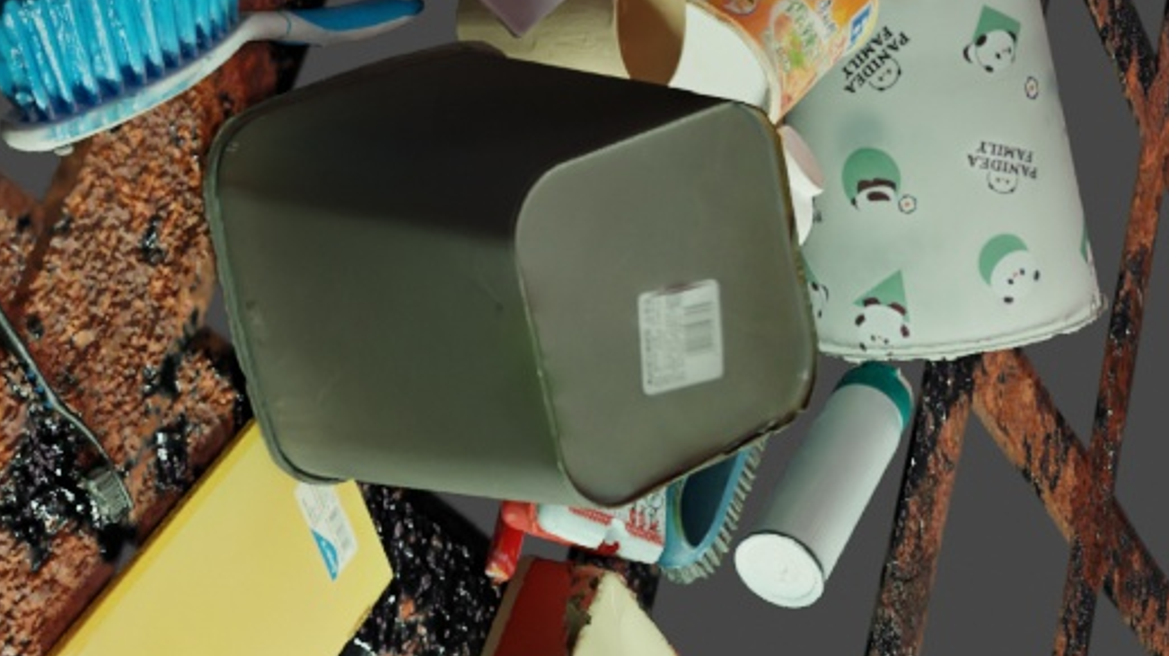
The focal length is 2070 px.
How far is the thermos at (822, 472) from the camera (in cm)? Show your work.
Edges: (890, 365), (766, 602)
True size across the line of sight ≈ 19.9 cm
Size in pixels = √((890 − 766)² + (602 − 365)²) = 267 px
Distance = focal length × true size / size in pixels = 2070 × 19.9 / 267 = 154.3 cm
